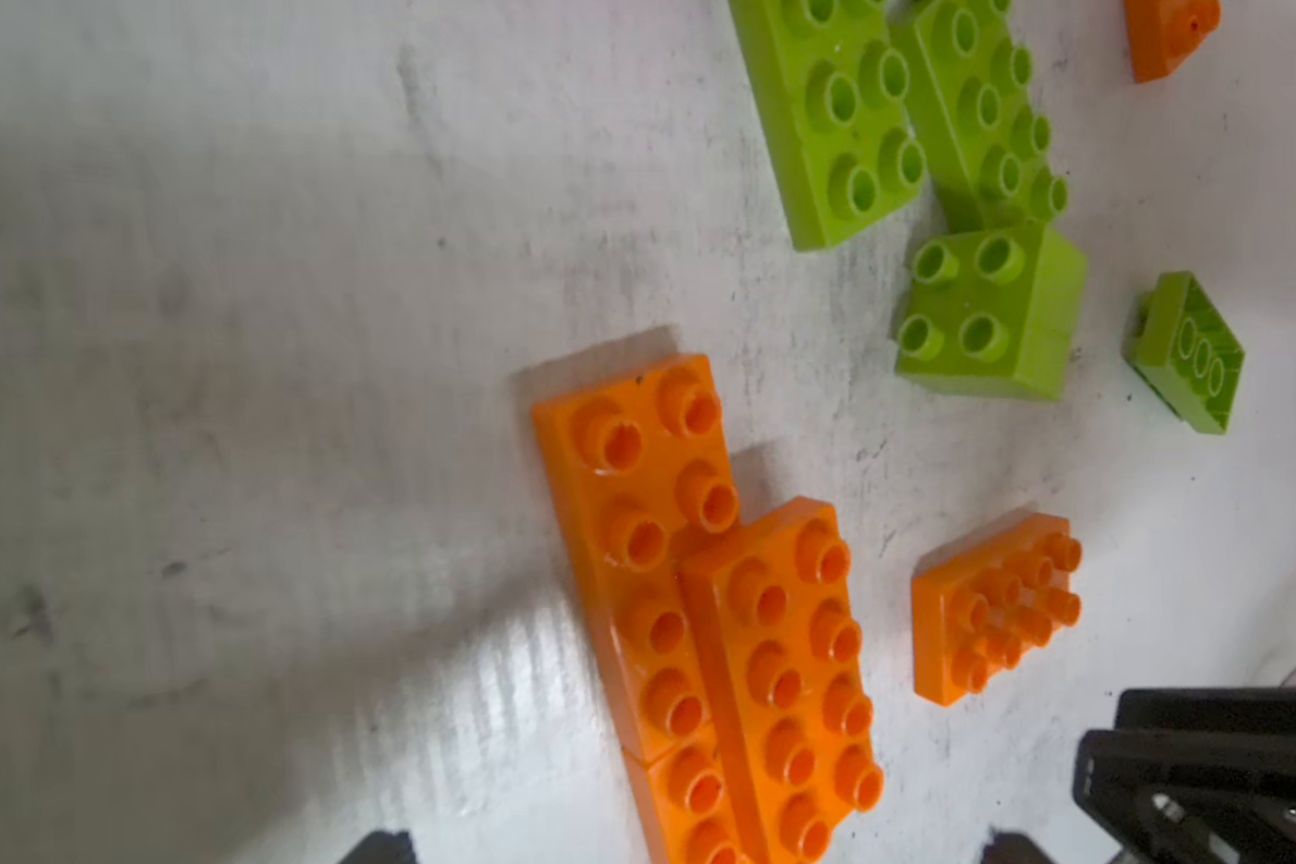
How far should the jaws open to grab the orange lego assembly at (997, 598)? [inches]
Roughly 1.2 in.

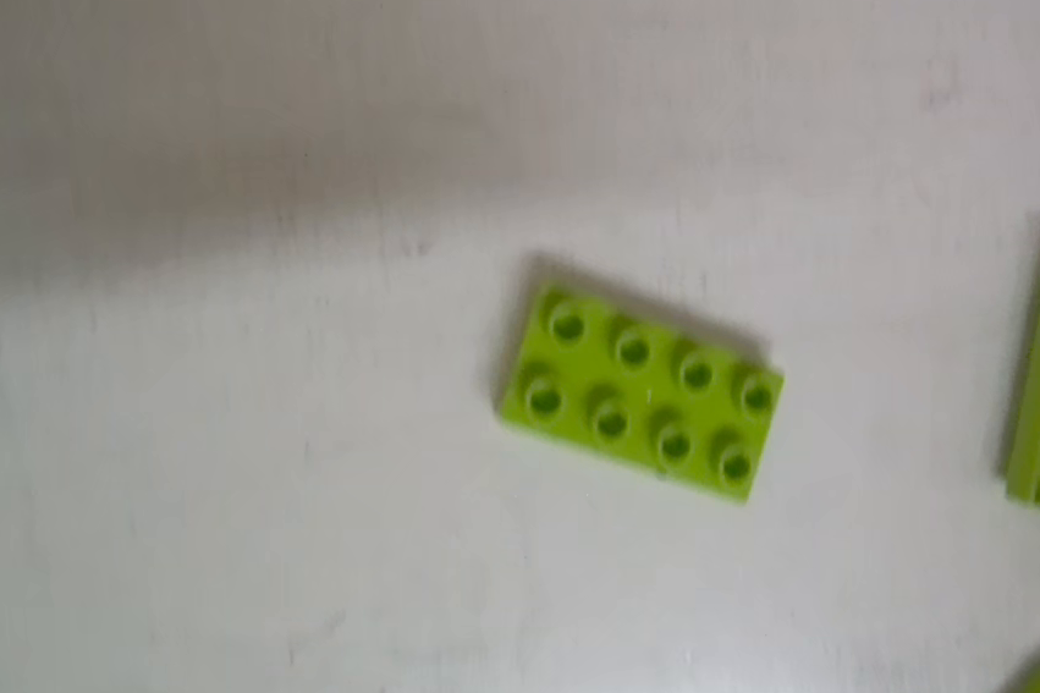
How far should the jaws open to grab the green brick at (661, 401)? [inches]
Roughly 1.2 in.

